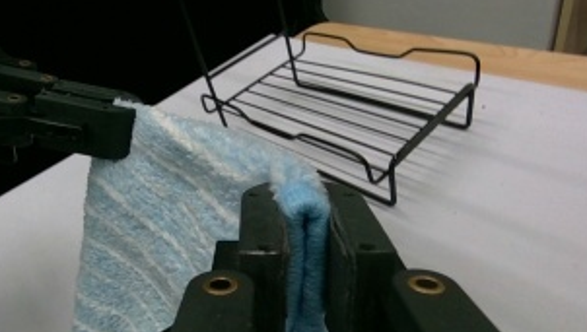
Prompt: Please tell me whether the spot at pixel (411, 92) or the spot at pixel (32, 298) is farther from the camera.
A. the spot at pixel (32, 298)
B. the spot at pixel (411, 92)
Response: B. the spot at pixel (411, 92)

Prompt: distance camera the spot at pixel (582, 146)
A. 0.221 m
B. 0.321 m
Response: B. 0.321 m

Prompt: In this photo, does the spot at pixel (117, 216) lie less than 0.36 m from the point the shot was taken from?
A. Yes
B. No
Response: A. Yes

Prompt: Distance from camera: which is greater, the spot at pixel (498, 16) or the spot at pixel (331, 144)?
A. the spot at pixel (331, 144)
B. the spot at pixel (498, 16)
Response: B. the spot at pixel (498, 16)

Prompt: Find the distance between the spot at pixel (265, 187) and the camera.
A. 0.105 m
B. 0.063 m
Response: A. 0.105 m

